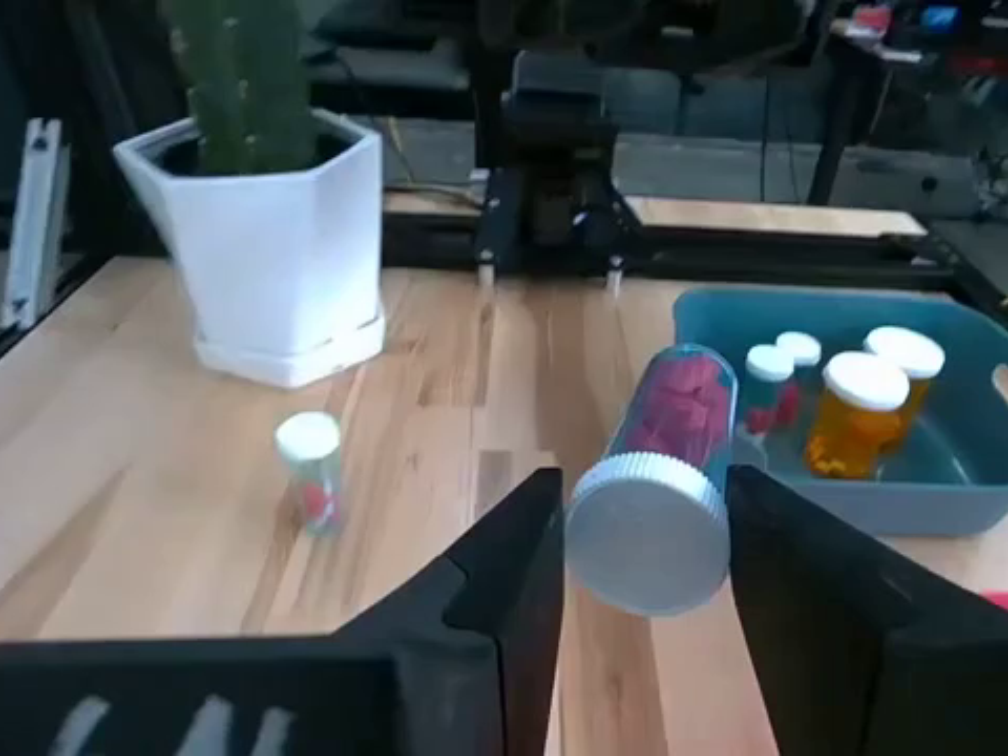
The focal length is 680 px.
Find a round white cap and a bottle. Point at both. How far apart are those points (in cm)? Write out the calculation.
Round white cap: pixel (899, 345), depth ≈ 41.0 cm
Bottle: pixel (866, 387), depth ≈ 37.6 cm
Difference across the image ≈ 4.2 cm
Depth difference = 41.0 - 37.6 = 3.4 cm
Straight-line distance = √(difference across the image² + depth difference²) = √(4.2² + 3.4²) = 5.4 cm
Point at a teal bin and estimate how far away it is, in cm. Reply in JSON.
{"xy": [988, 442], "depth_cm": 40.8}
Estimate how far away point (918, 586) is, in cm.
6.6
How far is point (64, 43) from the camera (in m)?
0.462
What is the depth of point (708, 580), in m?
0.102
